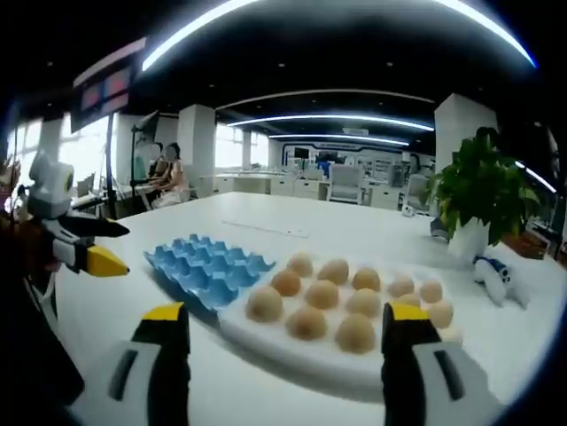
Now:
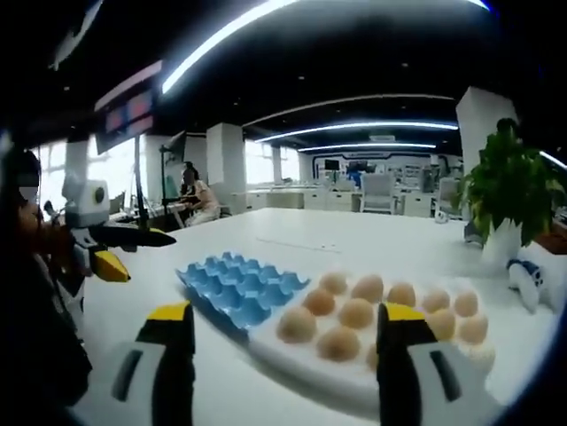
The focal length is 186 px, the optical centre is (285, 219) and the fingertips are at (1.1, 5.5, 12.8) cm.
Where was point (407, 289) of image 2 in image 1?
[372, 275]
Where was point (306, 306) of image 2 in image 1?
[273, 287]
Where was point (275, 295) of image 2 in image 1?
[242, 277]
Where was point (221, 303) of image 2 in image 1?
[190, 284]
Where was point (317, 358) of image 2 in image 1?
[286, 337]
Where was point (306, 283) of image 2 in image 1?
[272, 265]
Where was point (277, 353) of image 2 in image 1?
[247, 333]
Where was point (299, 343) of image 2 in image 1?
[268, 322]
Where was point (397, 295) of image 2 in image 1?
[362, 279]
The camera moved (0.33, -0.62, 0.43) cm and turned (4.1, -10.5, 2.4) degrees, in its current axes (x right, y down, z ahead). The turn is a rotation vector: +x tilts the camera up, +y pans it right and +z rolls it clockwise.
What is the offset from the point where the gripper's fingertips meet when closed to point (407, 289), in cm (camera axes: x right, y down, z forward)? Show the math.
Match in image 1: (372, 275)
Lens distortion: too large to triangulate
Depth ≈ 18.5 cm
Right of the camera ≈ 15.2 cm
Down from the camera ≈ 8.8 cm
Offset = (right, down, depth) - fingertips = (15.2, 8.8, 18.5) - (1.1, 5.5, 12.8) = (14.1, 3.3, 5.7) cm
Would the fingertips close on that exact spot? no
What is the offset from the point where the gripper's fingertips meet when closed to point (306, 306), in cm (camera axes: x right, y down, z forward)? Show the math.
Match in image 1: (273, 287)
Lens distortion: small
With the camera's turn undone = (273, 287) rotated by (-4.1, 10.5, -2.4) degrees = (311, 303)
Disparity in x = 311 - 306 = 5 px, too small to triangulate
Depth ≈ 20.9 cm
Right of the camera ≈ 2.5 cm
Down from the camera ≈ 10.6 cm
Offset = (right, down, depth) - fingertips = (2.5, 10.6, 20.9) - (1.1, 5.5, 12.8) = (1.4, 5.1, 8.1) cm
Would the fingertips close on that exact spot? no
